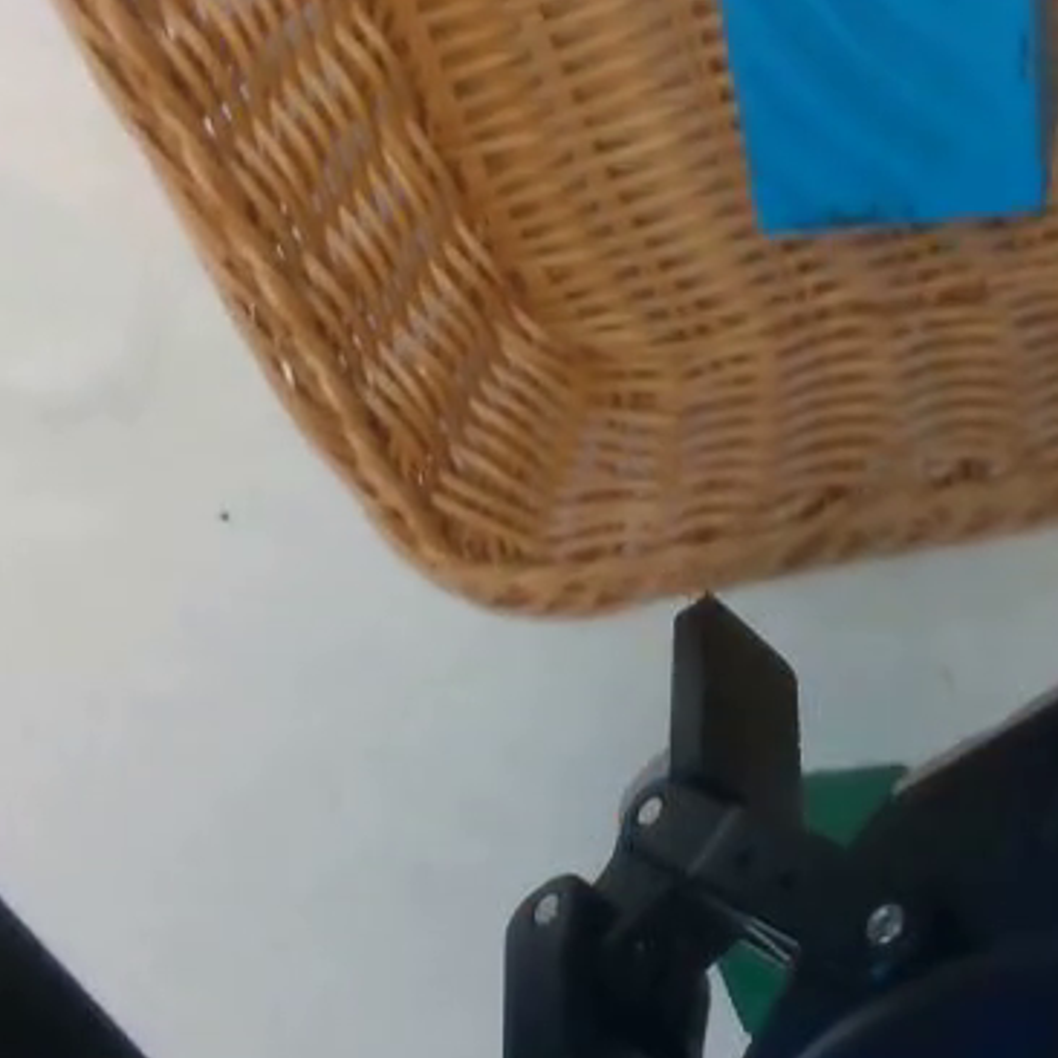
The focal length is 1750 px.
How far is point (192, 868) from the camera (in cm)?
54.3
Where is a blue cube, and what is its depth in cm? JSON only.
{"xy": [894, 96], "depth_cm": 28.4}
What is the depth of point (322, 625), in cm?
47.2
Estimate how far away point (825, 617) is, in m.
0.436
